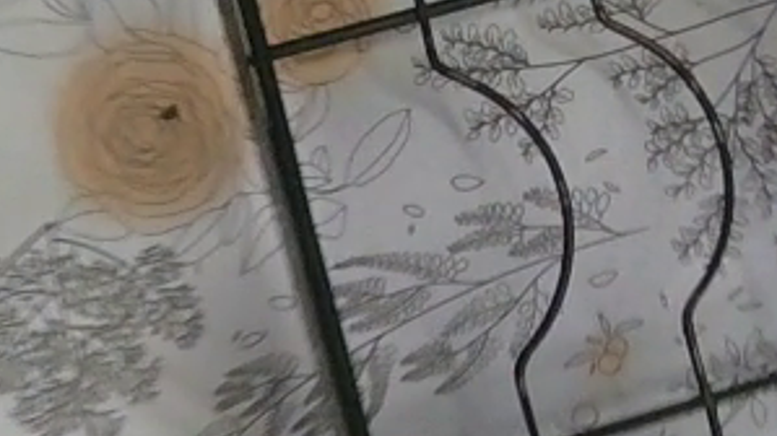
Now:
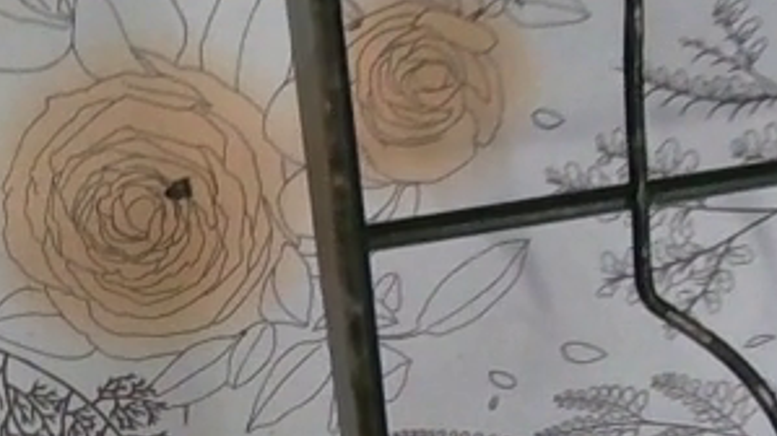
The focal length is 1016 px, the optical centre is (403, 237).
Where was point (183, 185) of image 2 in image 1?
[172, 110]
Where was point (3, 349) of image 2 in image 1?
[71, 240]
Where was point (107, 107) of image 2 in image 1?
[116, 68]
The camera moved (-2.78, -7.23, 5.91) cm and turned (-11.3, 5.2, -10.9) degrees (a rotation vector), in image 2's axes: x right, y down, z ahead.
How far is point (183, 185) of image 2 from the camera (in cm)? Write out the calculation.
Match in image 1: (172, 110)
Lens distortion: small
Corrected for the turn = (172, 110) rotated by (11.3, -5.2, 10.9) degrees = (109, -161)
Disparity in y = -161 - 185 = -346 px
Pixels from centre = -161 - 237 = -398 px
Depth = (focal length * move down - pixels from centre * move ahead) / disparity = (1016 * (-7.23) - (-398) * 5.91) / (-346) = (-7345.68 - (-2352.18)) / (-346) = -4993.5 / (-346) = 14.4 cm
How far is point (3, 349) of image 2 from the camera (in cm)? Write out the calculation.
Match in image 1: (71, 240)
Lens distortion: small
Corrected for the turn = (71, 240) rotated by (11.3, -5.2, 10.9) degrees = (-19, -42)
Disparity in y = -42 - 349 = -391 px
Pixels from centre = -42 - 237 = -279 px
Depth = (focal length * move down - pixels from centre * move ahead) / disparity = (1016 * (-7.23) - (-279) * 5.91) / (-391) = (-7345.68 - (-1648.89)) / (-391) = -5696.79 / (-391) = 14.6 cm
